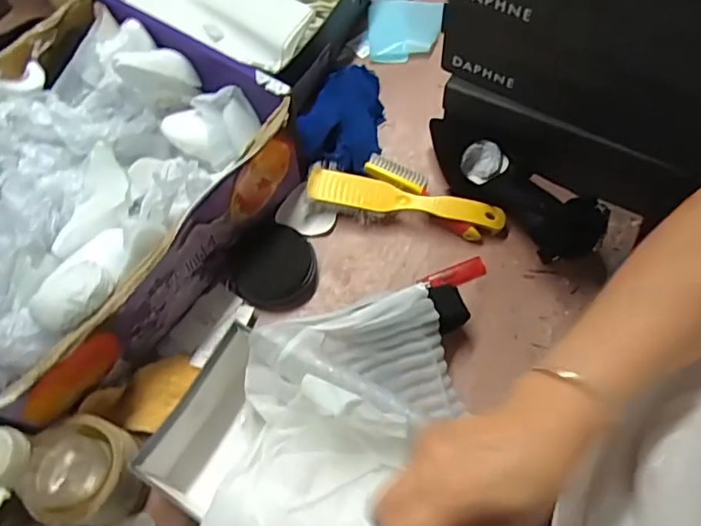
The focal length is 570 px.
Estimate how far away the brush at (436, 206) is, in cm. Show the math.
Edge pixels: (306, 182), (505, 221)
Physical size parallel to the image plane ≈ 23.2 cm
Size in the image = √((505 − 306)² + (221 − 182)²) = 203 px
Depth = focal length × physical size ÷ size in the image = 570 × 23.2 ÷ 203 = 65.1 cm
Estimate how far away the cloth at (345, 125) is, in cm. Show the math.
Edge pixels: (352, 64), (352, 173)
Physical size parallel to the image plane ≈ 13.6 cm
Size in the image = 173 − 64 = 109 px
Depth = focal length × physical size ÷ size in the image = 570 × 13.6 ÷ 109 = 71.1 cm
